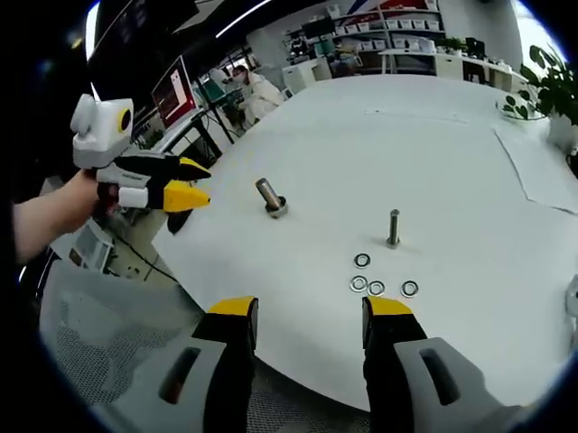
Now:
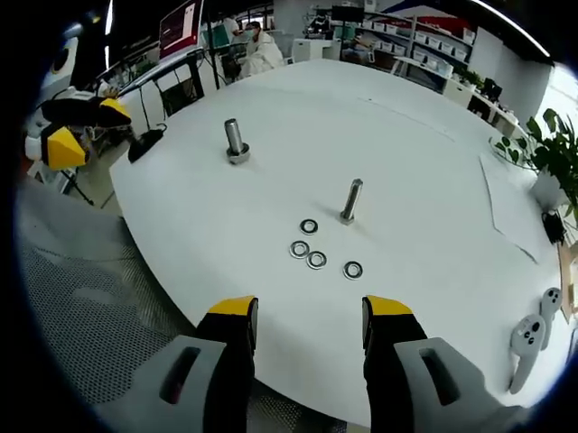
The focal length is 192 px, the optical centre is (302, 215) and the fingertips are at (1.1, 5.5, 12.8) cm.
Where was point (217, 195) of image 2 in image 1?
[269, 251]
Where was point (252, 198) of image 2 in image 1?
[303, 247]
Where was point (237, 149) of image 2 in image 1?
[276, 204]
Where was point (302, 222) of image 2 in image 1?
[355, 258]
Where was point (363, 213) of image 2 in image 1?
[407, 234]
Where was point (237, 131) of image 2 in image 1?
[270, 188]
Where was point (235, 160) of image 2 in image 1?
[276, 214]
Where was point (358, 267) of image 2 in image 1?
[413, 285]
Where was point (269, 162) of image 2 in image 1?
[306, 208]
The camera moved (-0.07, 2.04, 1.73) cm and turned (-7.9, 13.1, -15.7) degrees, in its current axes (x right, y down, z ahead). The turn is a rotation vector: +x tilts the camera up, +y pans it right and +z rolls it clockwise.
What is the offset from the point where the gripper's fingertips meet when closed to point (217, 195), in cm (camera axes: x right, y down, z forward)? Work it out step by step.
Same point in image 1: (269, 251)
Lens distortion: too large to triangulate
Depth by eye ≈ 23.5 cm
Right of the camera ≈ -11.4 cm
Down from the camera ≈ -2.7 cm
From the fingertips = (right, down, depth) - fingertips = (-11.4, -2.7, 23.5) - (1.1, 5.5, 12.8) = (-12.5, -8.2, 10.7) cm
Between the fingers? no
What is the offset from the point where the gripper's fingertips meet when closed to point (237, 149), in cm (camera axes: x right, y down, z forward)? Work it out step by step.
Same point in image 1: (276, 204)
Lens distortion: too large to triangulate
Depth by eye ≈ 25.5 cm
Right of the camera ≈ -9.4 cm
Down from the camera ≈ -9.6 cm
From the fingertips = (right, down, depth) - fingertips = (-9.4, -9.6, 25.5) - (1.1, 5.5, 12.8) = (-10.5, -15.1, 12.7) cm
Between the fingers? no
